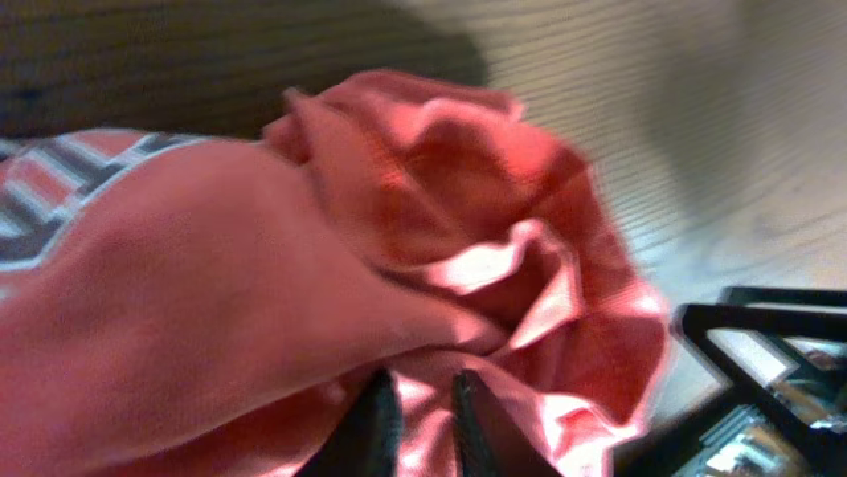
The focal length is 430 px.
State the lateral offset of the red fabric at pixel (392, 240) with respect to the gripper tips.
Answer: Should be 7 millimetres to the left.
What's the forward offset of the red fabric from the fingertips along the tool axis?
Answer: 17 millimetres along the approach axis.
